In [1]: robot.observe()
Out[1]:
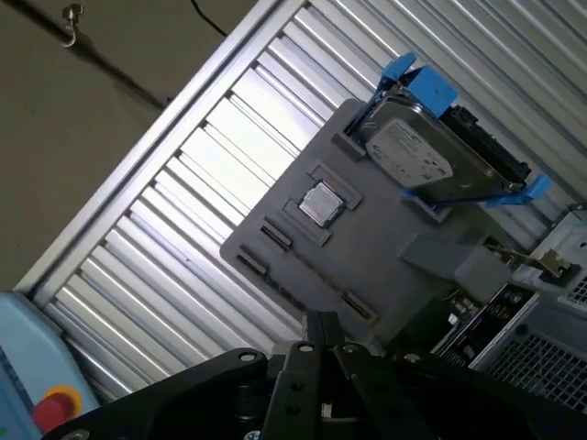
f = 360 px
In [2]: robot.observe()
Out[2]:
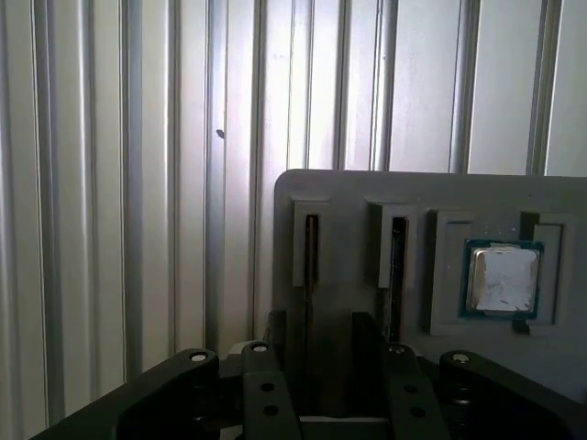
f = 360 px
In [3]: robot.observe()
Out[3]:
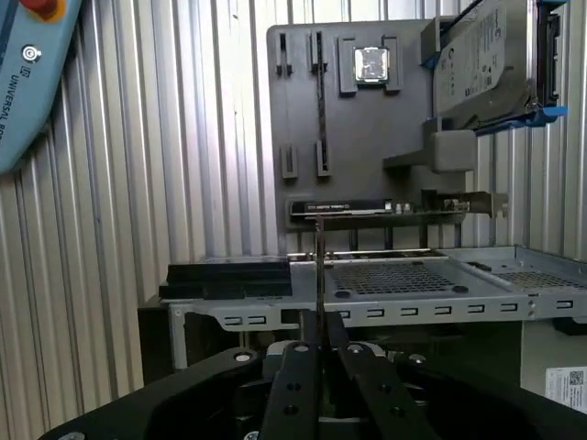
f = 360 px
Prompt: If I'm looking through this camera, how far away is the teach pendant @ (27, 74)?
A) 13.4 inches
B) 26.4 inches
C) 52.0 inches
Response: A)

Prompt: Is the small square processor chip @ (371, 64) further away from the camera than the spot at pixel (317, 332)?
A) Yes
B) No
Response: A)

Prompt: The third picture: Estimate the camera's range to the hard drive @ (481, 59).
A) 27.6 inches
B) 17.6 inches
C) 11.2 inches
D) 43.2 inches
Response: C)

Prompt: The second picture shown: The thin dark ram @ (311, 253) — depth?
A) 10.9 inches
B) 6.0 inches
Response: B)

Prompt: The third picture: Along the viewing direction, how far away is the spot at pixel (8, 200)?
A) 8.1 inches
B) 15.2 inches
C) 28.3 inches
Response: B)

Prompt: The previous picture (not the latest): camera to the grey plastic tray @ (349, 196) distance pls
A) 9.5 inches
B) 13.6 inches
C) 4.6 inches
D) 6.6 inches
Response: D)

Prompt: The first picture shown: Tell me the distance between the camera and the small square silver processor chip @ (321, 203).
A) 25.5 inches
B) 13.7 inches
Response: B)

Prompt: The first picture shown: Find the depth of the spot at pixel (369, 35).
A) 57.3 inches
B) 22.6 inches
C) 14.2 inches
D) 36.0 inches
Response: C)

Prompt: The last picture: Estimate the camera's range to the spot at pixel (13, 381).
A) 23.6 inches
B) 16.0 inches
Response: B)

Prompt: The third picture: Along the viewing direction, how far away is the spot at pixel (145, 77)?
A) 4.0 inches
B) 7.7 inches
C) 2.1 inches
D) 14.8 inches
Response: D)

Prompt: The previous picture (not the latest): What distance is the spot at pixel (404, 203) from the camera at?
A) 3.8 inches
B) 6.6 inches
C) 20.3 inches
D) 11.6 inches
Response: B)

